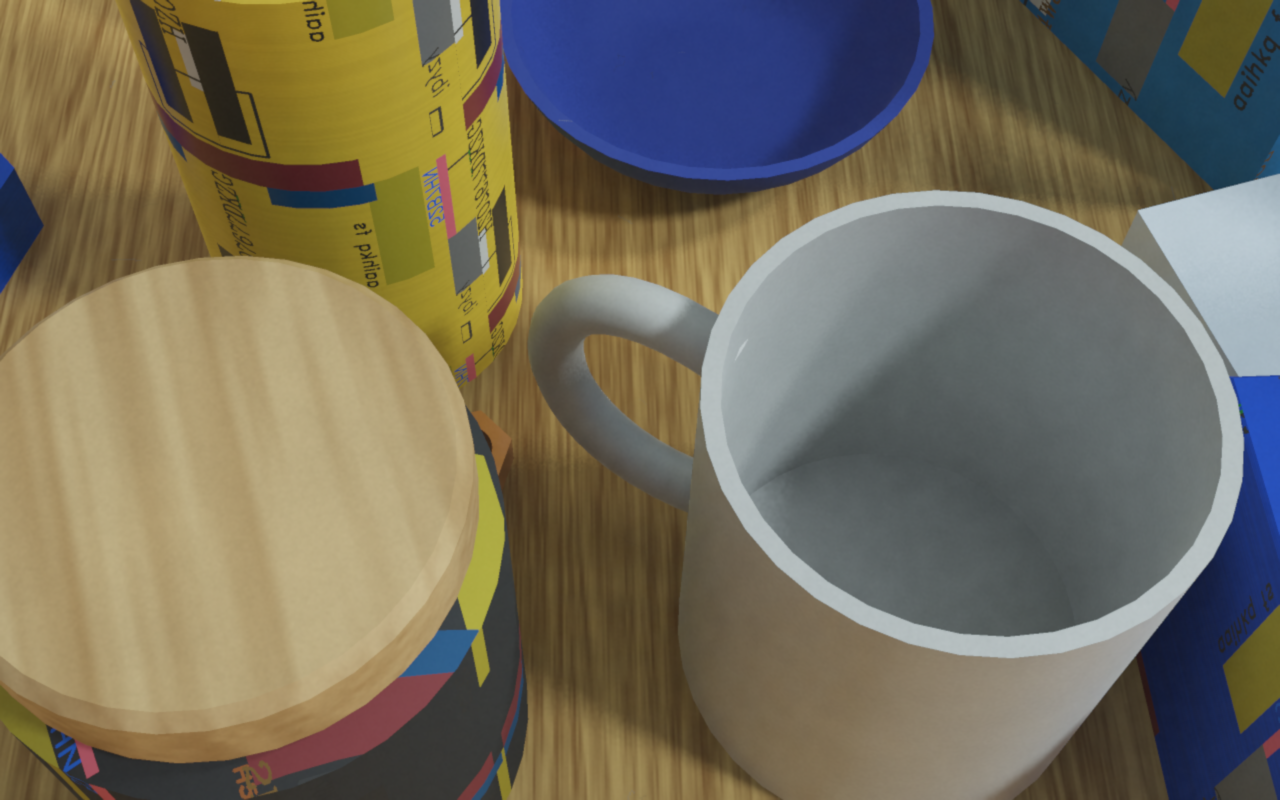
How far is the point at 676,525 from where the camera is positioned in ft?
1.016

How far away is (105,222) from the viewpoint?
34.6cm

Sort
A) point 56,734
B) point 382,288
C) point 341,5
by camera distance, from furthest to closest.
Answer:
point 382,288 → point 341,5 → point 56,734

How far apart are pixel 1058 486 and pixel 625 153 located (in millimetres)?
111

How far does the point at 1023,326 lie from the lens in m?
0.265

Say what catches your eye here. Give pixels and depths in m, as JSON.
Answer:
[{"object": "mug", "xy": [917, 485], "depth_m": 0.311}]

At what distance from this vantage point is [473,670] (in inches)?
8.51

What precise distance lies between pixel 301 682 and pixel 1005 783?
0.436 ft

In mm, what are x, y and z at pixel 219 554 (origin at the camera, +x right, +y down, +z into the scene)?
(-53, 19, 194)

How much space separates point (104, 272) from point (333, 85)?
13.0 cm

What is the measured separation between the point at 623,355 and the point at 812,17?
4.04 inches

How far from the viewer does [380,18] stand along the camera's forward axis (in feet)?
0.740

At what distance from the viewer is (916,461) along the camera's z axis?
1.029 ft

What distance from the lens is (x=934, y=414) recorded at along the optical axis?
0.298 meters

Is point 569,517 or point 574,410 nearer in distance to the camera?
point 574,410

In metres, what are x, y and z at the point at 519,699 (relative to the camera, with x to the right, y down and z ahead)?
(-0.020, 0.051, 0.262)

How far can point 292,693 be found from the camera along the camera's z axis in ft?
0.608

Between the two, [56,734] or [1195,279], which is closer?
[56,734]
